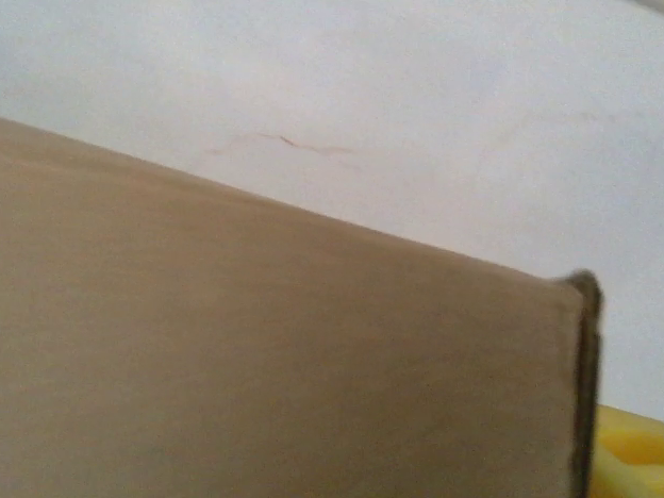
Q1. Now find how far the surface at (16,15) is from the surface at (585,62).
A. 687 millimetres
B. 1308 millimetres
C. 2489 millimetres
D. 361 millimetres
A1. D.

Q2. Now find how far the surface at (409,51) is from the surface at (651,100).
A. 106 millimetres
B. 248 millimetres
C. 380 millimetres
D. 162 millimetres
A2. D.

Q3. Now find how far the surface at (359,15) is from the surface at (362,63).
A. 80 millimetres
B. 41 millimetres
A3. B.

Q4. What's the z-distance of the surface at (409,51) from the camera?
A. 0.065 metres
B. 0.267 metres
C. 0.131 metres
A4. B.

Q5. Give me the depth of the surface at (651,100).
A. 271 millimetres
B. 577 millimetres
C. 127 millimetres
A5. A.

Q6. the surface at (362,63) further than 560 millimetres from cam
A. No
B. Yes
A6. A.

